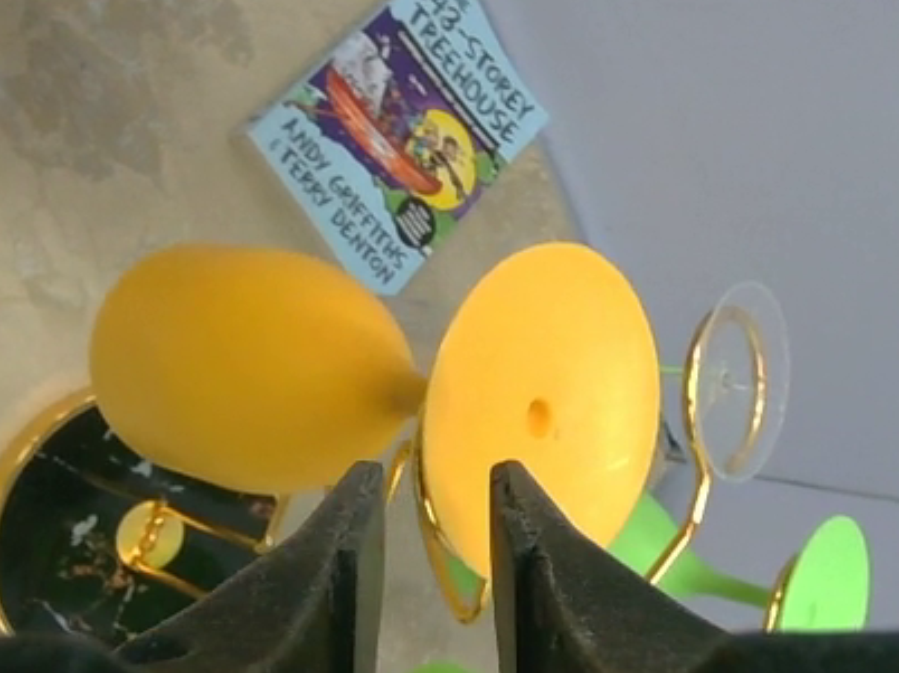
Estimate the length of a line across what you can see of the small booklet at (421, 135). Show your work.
Real size ≈ 13.1 cm
Endpoints: (339, 46), (478, 198)
Apparent size = √((478 - 339)² + (198 - 46)²) = 206 px
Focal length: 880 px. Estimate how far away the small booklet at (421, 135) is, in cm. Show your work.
Distance from the camera = focal length · real size / apparent size = 880 · 13.1 / 206 = 56.0 cm
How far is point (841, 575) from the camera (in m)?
0.33
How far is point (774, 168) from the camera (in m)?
0.58
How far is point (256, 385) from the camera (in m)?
0.24
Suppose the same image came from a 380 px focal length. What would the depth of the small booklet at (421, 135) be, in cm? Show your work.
Distance from the camera = focal length · real size / apparent size = 380 · 13.1 / 206 = 24.2 cm
